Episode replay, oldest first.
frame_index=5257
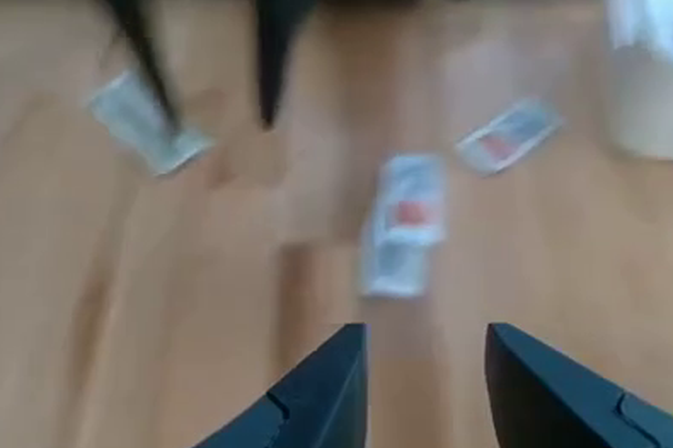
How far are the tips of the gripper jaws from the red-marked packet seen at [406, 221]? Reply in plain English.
My estimate: 21.0cm.
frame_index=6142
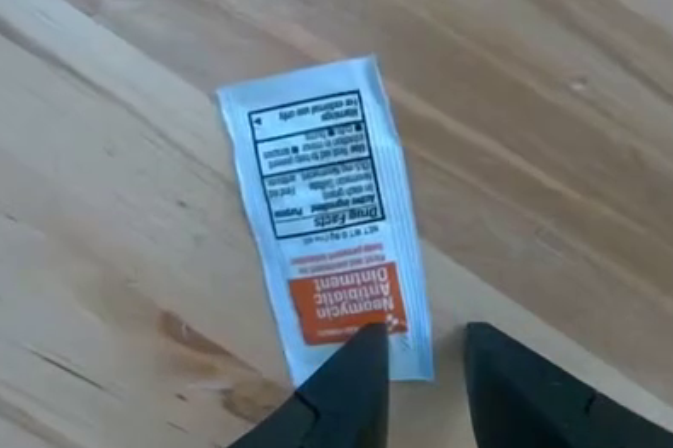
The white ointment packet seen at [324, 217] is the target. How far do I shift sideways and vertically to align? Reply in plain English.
2.1cm left and 2.6cm up should do it.
